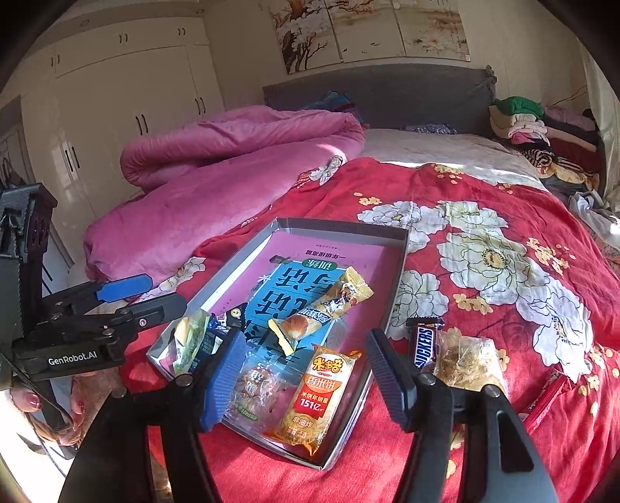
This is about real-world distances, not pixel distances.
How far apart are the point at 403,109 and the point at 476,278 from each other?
1.91 metres

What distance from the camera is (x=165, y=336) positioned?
24.2cm

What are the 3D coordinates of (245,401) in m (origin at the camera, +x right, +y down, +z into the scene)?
(-0.049, 0.104, 0.164)

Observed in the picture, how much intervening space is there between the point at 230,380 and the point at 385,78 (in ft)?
7.28

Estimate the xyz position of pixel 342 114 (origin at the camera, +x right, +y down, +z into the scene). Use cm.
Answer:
(14.9, -65.8, 83.5)

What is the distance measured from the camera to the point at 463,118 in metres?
1.28

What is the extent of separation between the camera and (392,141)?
1.08 meters

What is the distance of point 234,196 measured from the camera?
0.48 metres

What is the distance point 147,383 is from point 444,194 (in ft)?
2.08

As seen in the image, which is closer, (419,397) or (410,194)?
(419,397)

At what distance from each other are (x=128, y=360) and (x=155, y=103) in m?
2.57

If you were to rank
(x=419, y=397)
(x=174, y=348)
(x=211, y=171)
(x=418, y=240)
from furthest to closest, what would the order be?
(x=211, y=171) → (x=418, y=240) → (x=174, y=348) → (x=419, y=397)

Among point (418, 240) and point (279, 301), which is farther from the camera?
point (418, 240)

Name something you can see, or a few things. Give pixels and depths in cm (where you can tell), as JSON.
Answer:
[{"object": "orange rice cracker pack", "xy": [318, 395], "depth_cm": 16.6}, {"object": "long yellow sausage packet", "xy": [329, 305], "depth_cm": 23.8}, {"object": "shallow grey tray", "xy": [394, 286], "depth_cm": 24.5}, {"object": "red packet", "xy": [546, 398]}, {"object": "red flowered bedspread", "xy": [503, 217], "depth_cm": 33.6}]

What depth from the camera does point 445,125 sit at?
1.36 meters

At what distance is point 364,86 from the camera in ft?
5.01

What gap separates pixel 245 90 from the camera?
210.0cm

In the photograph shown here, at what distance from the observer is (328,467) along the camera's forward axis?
0.14m
